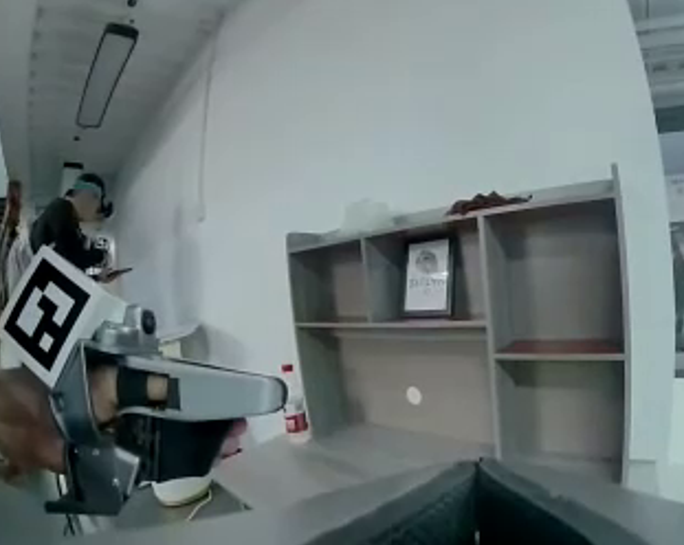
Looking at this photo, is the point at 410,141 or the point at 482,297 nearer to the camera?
the point at 482,297

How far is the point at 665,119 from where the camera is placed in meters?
1.85

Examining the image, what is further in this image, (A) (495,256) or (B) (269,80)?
(B) (269,80)

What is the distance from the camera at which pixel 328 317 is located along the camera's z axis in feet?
3.50

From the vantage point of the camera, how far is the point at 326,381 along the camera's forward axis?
103.9 cm

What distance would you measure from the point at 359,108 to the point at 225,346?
1.26 metres

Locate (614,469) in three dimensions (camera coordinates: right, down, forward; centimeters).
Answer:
(50.4, 40.1, 43.1)

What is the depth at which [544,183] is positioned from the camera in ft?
1.95

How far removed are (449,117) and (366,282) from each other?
45.6 cm

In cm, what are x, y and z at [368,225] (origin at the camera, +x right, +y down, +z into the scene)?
(6.2, -11.6, 83.2)

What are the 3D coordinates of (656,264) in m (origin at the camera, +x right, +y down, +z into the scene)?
(0.566, -0.028, 0.425)

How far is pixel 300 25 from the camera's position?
1264 mm

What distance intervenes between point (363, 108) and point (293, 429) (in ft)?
3.10

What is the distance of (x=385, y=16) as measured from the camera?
0.93m

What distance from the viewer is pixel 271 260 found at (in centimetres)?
133.7

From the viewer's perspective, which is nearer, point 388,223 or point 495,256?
point 495,256

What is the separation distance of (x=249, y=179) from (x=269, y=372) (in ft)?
2.61

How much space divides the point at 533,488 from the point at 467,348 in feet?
2.34

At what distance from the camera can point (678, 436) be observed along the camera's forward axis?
61.3 cm

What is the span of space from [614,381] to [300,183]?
43.91 inches

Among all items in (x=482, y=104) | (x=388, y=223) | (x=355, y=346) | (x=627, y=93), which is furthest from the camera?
(x=355, y=346)

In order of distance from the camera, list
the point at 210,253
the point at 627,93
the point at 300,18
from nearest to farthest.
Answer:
the point at 627,93
the point at 300,18
the point at 210,253

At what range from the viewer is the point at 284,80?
4.278 feet
